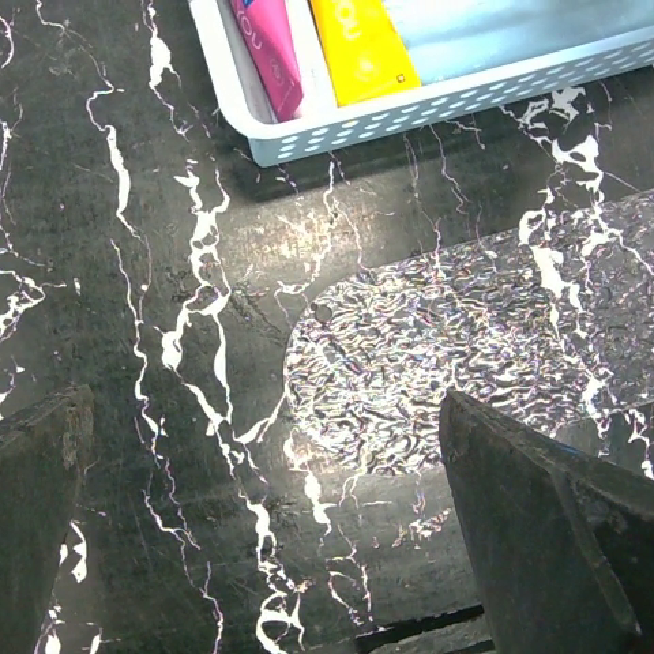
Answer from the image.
Prompt: Measure the sideways offset of the basket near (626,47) from the jaws. I need it in cm.
Response: right: 15.8 cm

Prompt: how far do the fingers have to go forward to get to the yellow tube near (369,61)
I need it in cm.
Response: 23.1 cm

Prompt: Depth of the pink tube near (281,67) from the viewer in cm?
Response: 29.5 cm

